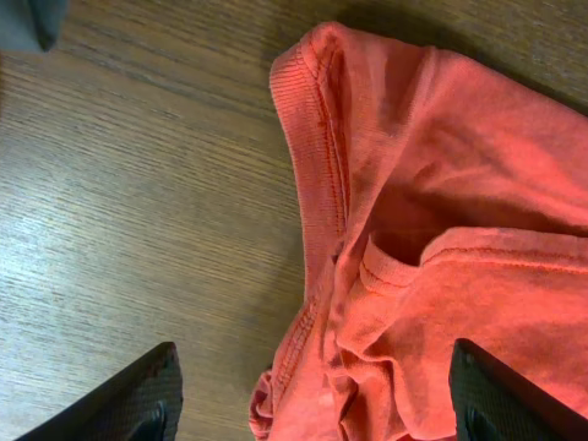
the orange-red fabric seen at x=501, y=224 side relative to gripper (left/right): Right
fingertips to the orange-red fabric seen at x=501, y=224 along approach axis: 2.8 in
